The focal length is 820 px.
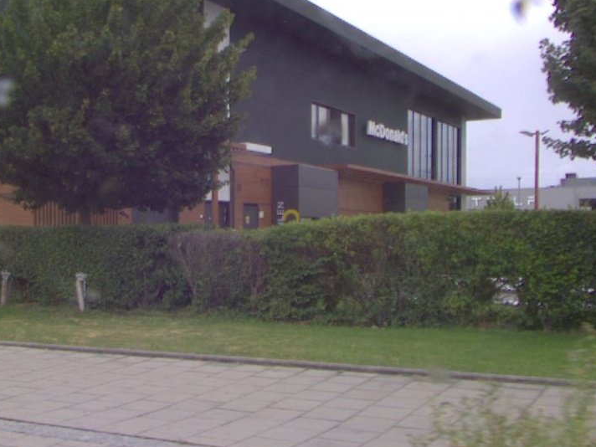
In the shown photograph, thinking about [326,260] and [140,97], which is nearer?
[326,260]

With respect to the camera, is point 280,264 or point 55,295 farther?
point 55,295

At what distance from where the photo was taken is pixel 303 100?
33484 millimetres

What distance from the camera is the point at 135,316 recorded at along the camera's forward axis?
12188mm

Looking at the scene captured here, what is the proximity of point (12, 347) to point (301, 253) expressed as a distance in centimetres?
441

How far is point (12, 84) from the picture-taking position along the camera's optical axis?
40.9 feet

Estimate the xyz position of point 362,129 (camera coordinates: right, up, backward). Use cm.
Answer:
(286, 417, -3897)

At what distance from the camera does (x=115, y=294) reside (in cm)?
1310

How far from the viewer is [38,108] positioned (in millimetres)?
12220

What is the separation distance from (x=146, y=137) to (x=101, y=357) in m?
5.39

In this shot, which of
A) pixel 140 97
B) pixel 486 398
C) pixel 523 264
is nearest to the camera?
pixel 486 398

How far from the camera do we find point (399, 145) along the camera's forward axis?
43.4m

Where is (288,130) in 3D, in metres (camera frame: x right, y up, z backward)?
(-0.44, 3.46, -32.17)

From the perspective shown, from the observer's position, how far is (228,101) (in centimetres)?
1443

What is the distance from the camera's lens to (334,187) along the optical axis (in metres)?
33.2

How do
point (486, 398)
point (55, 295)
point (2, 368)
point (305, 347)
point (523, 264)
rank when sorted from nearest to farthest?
point (486, 398) < point (2, 368) < point (305, 347) < point (523, 264) < point (55, 295)

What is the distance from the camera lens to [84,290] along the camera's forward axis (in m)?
12.6

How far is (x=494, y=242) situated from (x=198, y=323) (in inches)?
159

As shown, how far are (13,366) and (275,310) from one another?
4546 mm

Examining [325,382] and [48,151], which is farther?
[48,151]

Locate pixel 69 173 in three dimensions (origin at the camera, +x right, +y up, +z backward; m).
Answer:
(-3.67, 0.78, -12.91)

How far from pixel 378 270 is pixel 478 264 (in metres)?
1.31

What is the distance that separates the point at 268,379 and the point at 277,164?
2429cm
